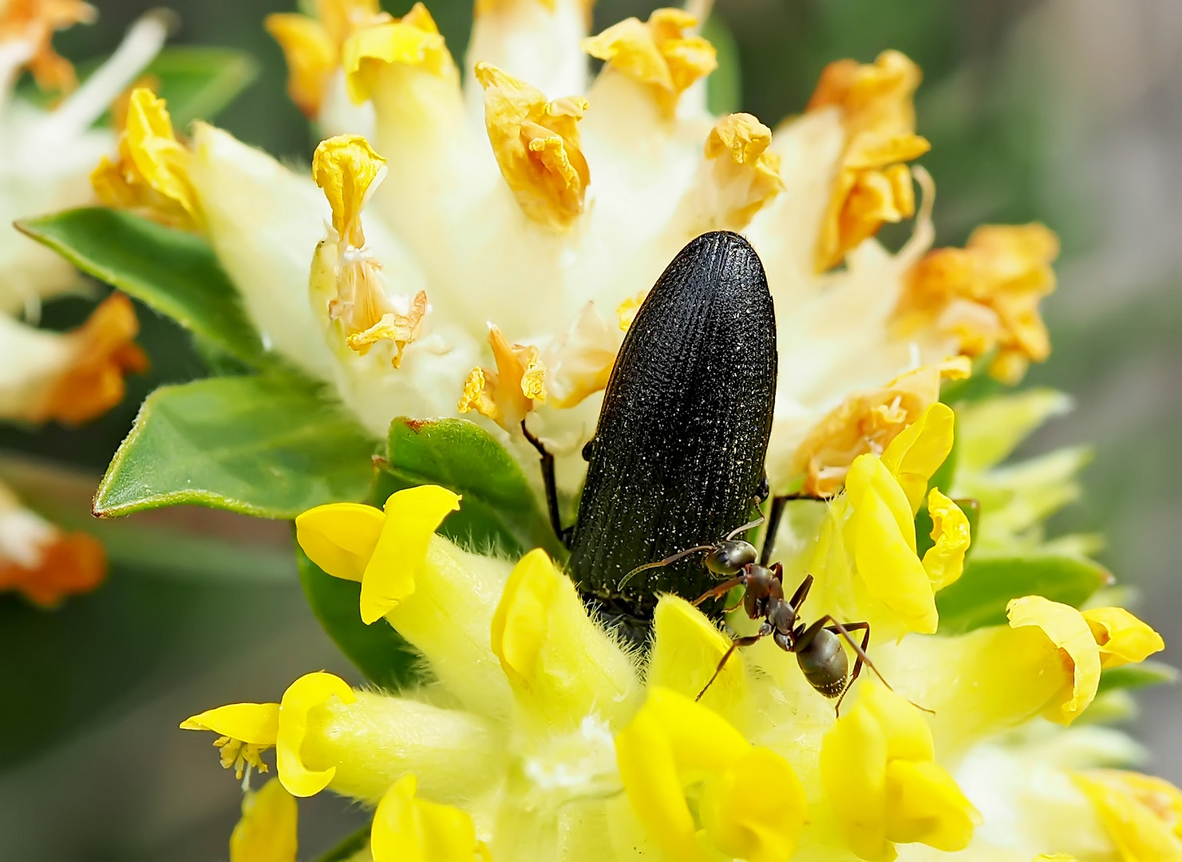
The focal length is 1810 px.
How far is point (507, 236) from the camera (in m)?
0.05
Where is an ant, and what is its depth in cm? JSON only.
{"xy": [779, 618], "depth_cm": 4.4}
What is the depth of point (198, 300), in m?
0.05
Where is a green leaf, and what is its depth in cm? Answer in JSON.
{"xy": [238, 451], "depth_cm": 4.7}
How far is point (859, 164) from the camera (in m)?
0.05
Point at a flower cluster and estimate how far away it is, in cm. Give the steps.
Location: (729, 745)
Edge pixels: (182, 724), (1161, 646)
Size in pixels = √((1161 − 182)² + (724 − 646)²) = 982 px
Real size ≈ 2.3 cm
Depth = focal length × real size ÷ size in pixels = 1810 × 2.3 ÷ 982 = 4.2 cm
